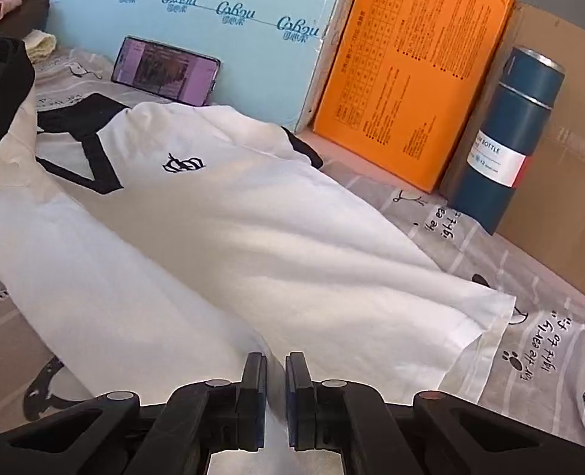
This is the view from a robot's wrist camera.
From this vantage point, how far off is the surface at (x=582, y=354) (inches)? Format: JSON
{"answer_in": 12.3}

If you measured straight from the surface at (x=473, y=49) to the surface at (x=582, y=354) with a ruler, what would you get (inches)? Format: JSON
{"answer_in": 14.1}

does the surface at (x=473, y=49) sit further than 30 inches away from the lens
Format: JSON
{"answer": false}

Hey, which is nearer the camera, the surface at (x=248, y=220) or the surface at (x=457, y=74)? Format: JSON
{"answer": "surface at (x=248, y=220)"}

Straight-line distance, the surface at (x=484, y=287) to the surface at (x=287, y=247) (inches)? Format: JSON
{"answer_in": 6.4}

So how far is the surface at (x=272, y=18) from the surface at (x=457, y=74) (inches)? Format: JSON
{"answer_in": 9.4}

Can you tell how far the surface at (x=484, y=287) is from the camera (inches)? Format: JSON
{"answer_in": 13.3}

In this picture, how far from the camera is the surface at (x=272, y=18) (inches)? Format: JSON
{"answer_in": 20.7}

